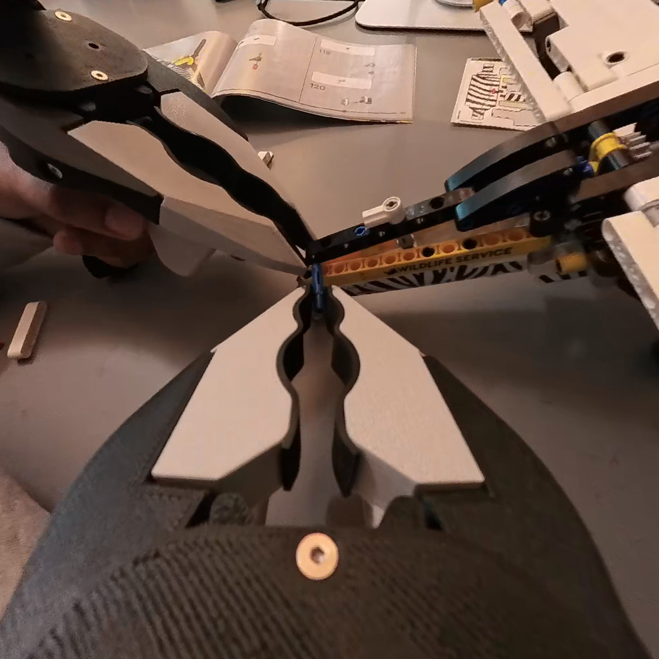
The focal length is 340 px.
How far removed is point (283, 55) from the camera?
304 millimetres

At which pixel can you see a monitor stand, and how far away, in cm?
[411, 3], 37.2 cm

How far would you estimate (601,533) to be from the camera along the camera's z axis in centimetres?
13.9

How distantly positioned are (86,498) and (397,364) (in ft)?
0.234

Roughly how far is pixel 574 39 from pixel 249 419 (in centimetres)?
20.1

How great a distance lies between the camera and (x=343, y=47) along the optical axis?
33.2cm

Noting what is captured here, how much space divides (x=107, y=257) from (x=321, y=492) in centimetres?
17.2

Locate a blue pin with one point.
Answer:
[317,285]

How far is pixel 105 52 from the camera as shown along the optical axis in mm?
144

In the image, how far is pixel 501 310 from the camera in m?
0.189

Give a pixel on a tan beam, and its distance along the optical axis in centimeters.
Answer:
(27, 330), 20.2 centimeters

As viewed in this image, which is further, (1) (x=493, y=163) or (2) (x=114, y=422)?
(2) (x=114, y=422)

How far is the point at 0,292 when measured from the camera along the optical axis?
229 millimetres

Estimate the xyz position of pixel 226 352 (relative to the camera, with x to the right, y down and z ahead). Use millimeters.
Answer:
(-29, 6, 94)

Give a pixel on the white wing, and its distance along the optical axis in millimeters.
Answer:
[584, 41], 143 millimeters

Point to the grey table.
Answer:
(486,374)

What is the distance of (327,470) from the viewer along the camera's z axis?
0.520ft

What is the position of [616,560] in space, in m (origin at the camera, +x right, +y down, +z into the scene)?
(0.107, 0.086, 0.135)

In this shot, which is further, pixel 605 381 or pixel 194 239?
pixel 605 381

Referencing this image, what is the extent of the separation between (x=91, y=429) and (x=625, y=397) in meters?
0.260

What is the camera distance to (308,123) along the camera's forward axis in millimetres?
289

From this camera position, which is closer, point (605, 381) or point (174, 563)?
point (174, 563)

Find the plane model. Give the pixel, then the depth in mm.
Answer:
(464, 258), 140 mm
